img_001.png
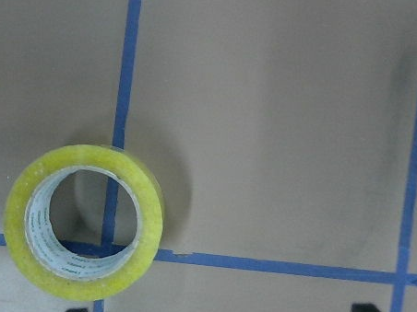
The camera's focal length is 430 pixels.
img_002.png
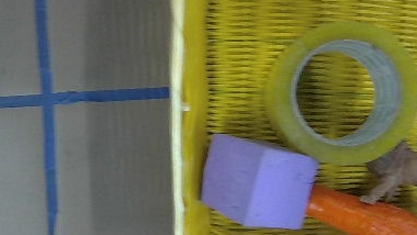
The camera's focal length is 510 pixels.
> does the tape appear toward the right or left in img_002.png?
right
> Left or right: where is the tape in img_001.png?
left
